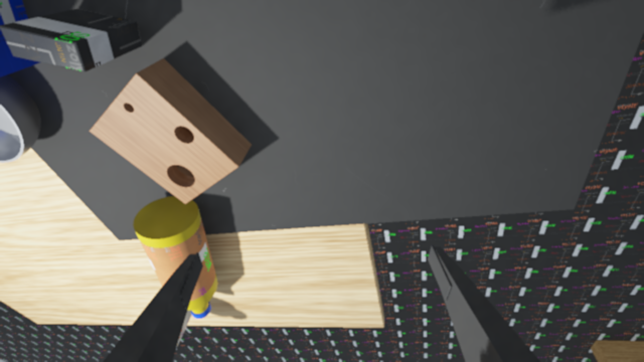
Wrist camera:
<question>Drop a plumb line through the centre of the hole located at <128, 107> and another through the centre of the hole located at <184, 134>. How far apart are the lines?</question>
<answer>4.9 cm</answer>
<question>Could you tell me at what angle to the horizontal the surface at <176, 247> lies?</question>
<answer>37 deg</answer>
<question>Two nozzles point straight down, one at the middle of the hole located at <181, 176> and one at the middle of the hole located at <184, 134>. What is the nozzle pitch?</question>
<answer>5.2 cm</answer>
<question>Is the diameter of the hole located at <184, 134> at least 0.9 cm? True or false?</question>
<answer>true</answer>
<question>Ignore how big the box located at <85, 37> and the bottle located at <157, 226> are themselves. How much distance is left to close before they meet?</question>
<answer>18.0 cm</answer>
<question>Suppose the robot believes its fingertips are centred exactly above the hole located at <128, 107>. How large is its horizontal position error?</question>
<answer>18.0 cm</answer>
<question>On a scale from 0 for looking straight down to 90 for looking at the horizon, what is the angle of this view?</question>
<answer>39 deg</answer>
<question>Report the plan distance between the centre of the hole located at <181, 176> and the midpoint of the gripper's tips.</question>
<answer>17.1 cm</answer>
